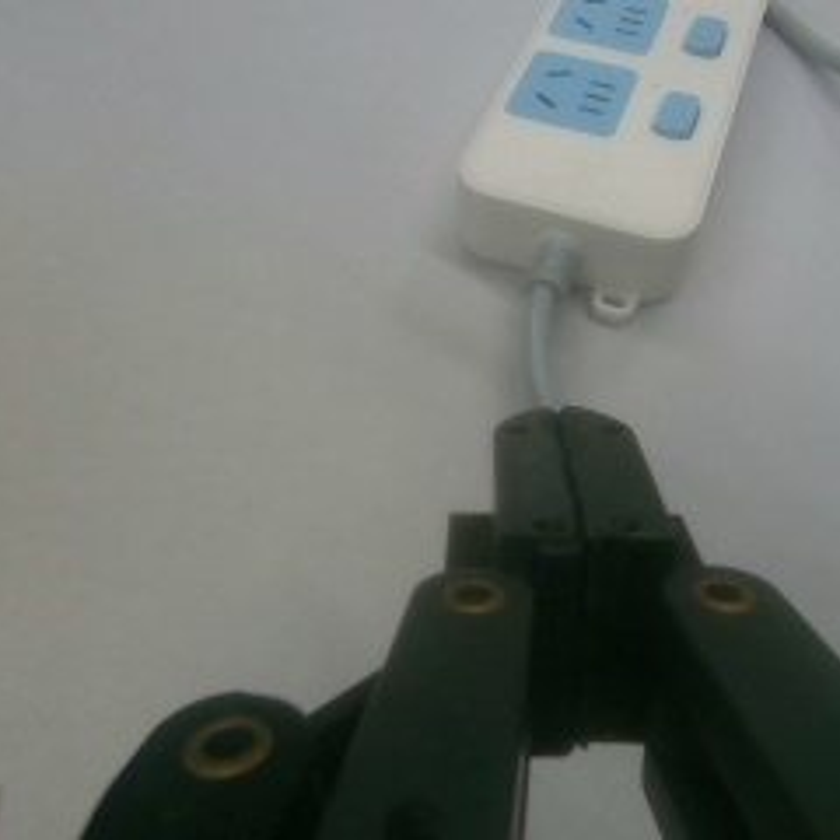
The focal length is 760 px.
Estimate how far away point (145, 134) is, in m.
0.266
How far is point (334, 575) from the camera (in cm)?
18.6
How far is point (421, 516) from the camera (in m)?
0.194
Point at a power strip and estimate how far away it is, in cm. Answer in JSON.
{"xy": [596, 148], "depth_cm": 22.1}
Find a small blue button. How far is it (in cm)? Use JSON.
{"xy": [677, 113], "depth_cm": 22.7}
